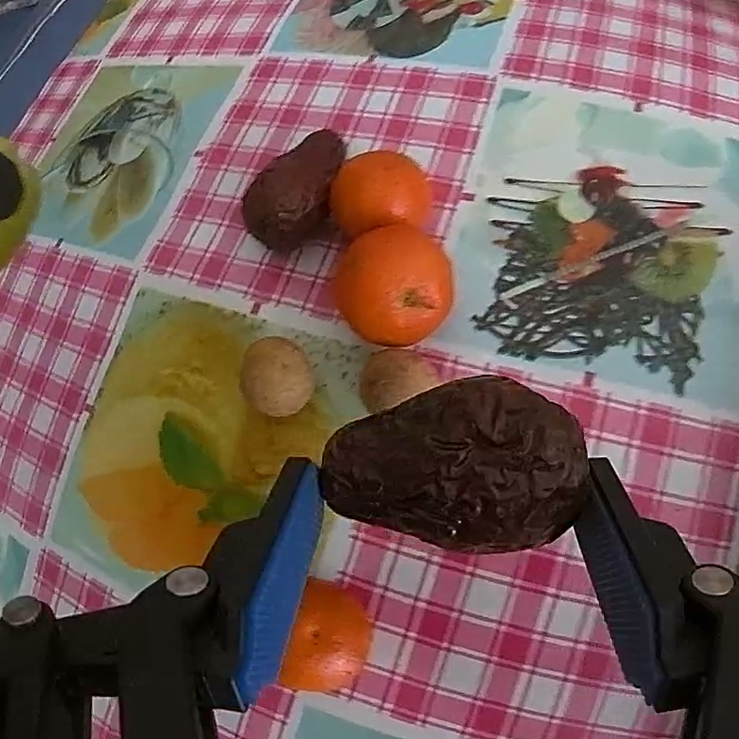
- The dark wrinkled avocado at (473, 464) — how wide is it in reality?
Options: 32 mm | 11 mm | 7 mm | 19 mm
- 32 mm
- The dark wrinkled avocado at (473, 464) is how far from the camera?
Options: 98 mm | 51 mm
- 98 mm
